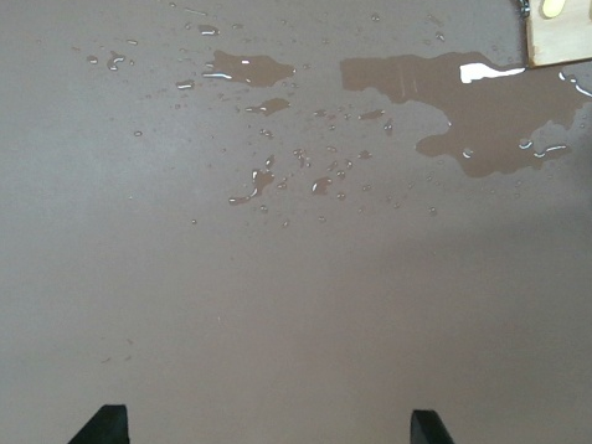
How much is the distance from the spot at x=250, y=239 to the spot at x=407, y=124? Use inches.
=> 9.6 in.
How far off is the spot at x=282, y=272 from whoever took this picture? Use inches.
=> 24.7 in.
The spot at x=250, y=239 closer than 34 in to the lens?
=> Yes.
